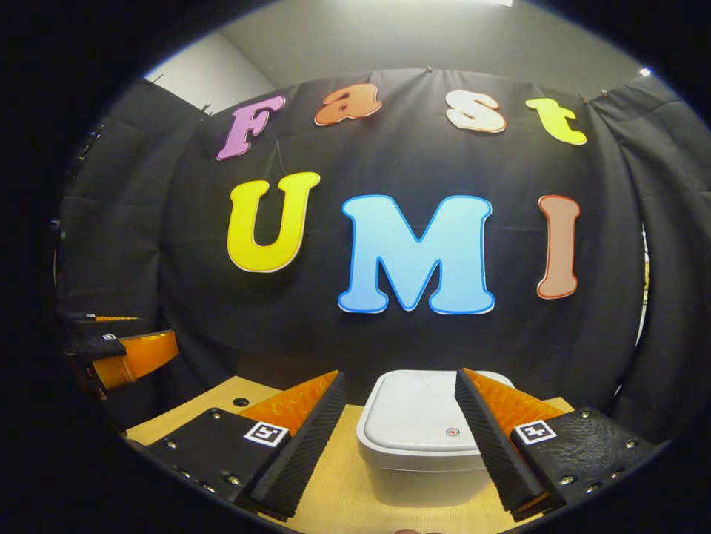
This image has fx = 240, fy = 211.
Query: From the camera, how far is the point at 241,302, in inches? Roughly is fine. Leave out the unit.
Result: 25
Query: From the camera, how far is the point at 516,426, in inches? Roughly is fine. Leave out the unit.
Result: 2
Query: From the camera, how far is the point at 360,198, in inches? Roughly is fine. Leave out the unit.
Result: 21
Query: From the camera, how far is the point at 267,229, in inches? Roughly is fine. Leave out the unit.
Result: 23
